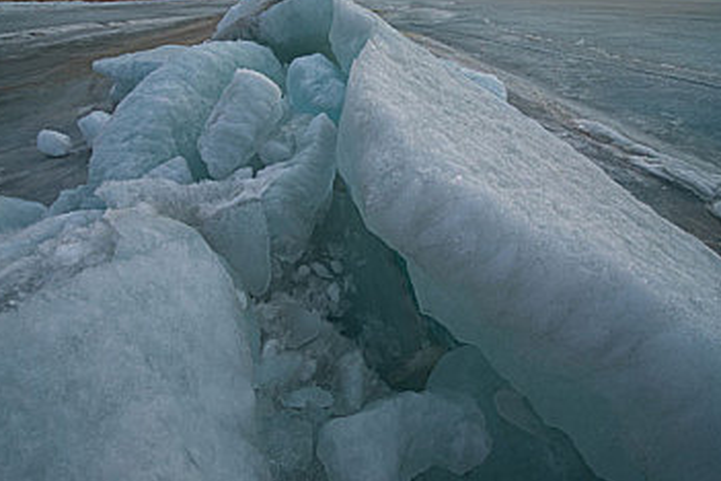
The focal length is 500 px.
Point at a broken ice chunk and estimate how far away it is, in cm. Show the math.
Pixel: (399, 447)
Opposite edges: (327, 469), (483, 418)
Span in the image = sqrt((483 - 327)^2 + (469 - 418)^2) = 164 px
Actual span ≈ 29.6 cm
Depth = focal length * actual span / span in the image = 500 * 29.6 / 164 = 90.2 cm
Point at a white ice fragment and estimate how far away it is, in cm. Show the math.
Pixel: (173, 107)
Opposite edges: (89, 179), (255, 44)
Span in the image = sqrt((255 - 89)^2 + (179 - 44)^2) = 214 px
Actual span ≈ 68.5 cm
Depth = focal length * actual span / span in the image = 500 * 68.5 / 214 = 160.0 cm
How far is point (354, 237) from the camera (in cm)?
136.2
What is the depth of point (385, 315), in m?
1.234
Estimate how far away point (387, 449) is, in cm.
88.4
